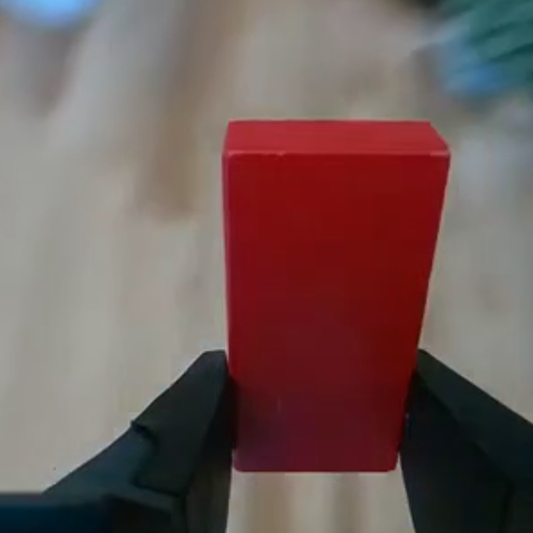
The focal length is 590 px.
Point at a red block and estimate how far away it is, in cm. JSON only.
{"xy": [335, 184], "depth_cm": 7.9}
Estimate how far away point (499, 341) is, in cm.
49.8
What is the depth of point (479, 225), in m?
0.540
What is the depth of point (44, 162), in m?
0.325
